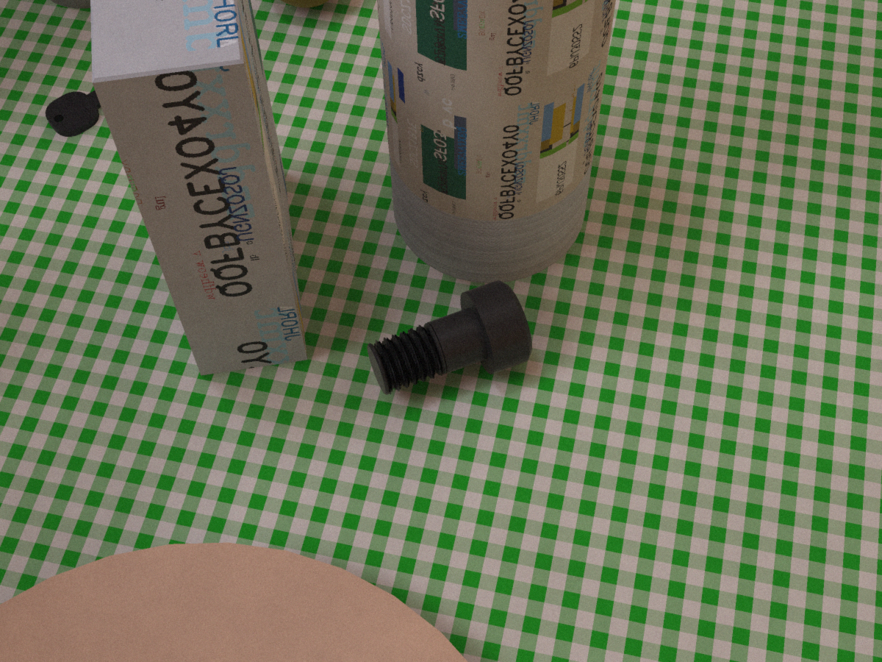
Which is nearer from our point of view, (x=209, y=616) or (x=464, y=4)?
(x=464, y=4)

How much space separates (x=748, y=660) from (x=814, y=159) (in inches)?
8.25

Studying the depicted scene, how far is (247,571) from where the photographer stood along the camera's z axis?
39.7 cm

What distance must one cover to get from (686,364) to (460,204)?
0.334 ft

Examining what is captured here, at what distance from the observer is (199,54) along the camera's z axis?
320 millimetres

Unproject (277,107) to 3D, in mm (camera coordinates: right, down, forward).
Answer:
(-68, -93, 516)

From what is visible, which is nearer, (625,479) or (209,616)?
(209,616)

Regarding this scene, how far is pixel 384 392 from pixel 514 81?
0.121 metres

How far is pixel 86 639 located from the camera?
389mm

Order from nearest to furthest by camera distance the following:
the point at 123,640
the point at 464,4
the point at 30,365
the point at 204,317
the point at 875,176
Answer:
the point at 464,4 → the point at 123,640 → the point at 204,317 → the point at 30,365 → the point at 875,176

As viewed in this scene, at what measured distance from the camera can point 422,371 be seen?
0.429 meters

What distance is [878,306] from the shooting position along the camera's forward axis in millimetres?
461

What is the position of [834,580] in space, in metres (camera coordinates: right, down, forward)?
(0.130, 0.082, 0.407)

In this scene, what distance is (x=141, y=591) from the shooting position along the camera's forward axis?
395 mm

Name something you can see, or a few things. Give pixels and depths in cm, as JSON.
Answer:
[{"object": "box", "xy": [204, 171], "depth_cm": 35.3}]

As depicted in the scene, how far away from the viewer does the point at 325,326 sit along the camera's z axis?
0.460 meters

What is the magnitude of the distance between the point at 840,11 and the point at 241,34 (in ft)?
1.042

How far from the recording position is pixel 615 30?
53.6 centimetres
